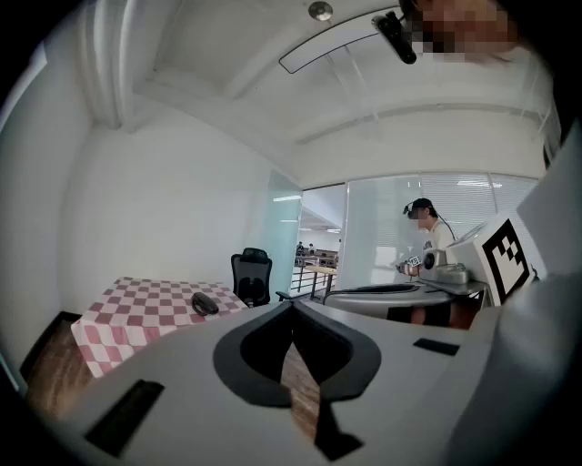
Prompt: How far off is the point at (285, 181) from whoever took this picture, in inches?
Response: 93.8 inches from the camera.

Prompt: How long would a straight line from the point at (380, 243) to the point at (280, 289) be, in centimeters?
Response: roughly 180.2 centimeters

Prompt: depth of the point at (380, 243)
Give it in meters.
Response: About 1.738 meters from the camera.

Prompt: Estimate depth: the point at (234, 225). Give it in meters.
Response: 1.749 meters from the camera.

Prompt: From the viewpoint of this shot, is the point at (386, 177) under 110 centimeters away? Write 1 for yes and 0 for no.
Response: 0

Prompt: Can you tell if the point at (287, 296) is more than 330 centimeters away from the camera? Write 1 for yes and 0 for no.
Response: 0

